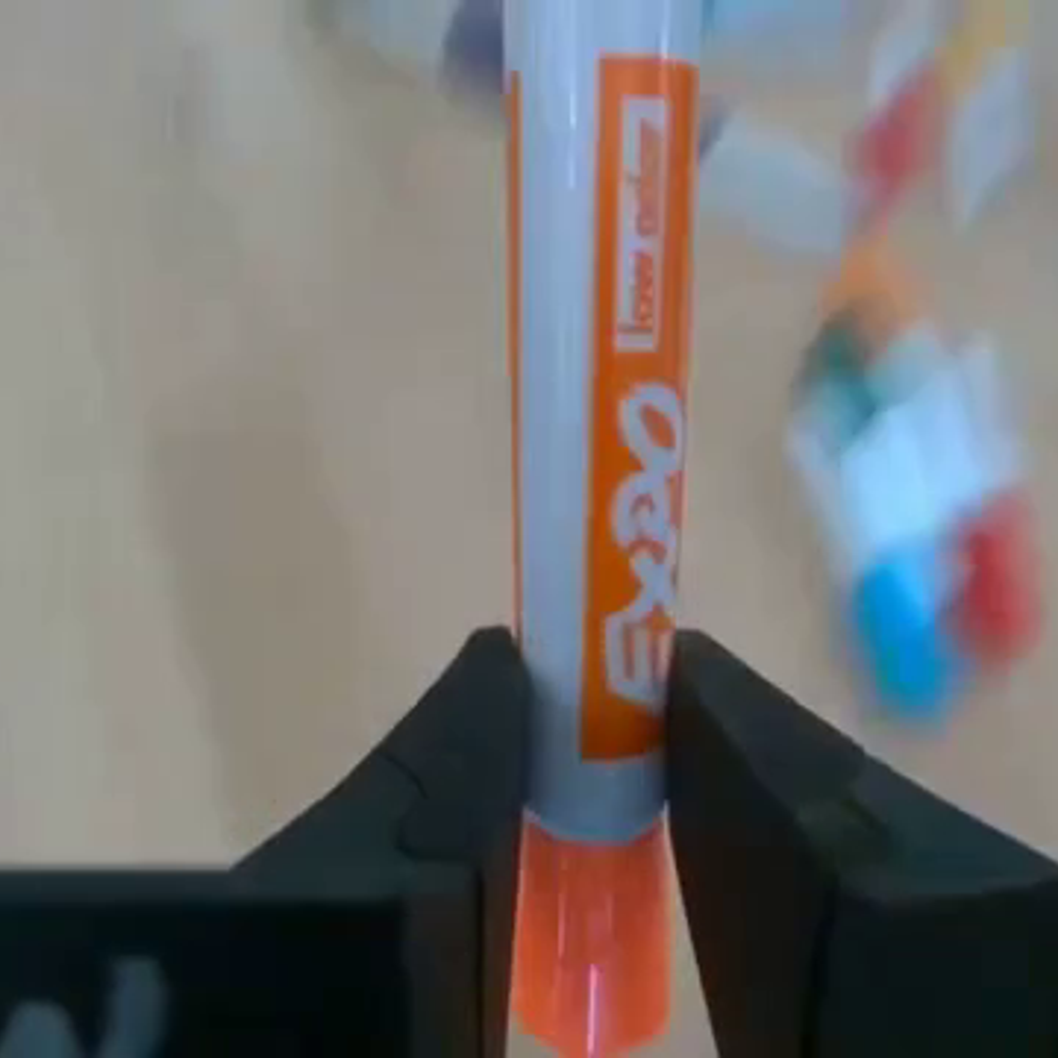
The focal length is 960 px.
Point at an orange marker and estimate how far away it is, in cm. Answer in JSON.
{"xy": [601, 57], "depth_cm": 8.5}
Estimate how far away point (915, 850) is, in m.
0.06
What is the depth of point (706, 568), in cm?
24.3
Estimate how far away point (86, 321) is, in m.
0.27
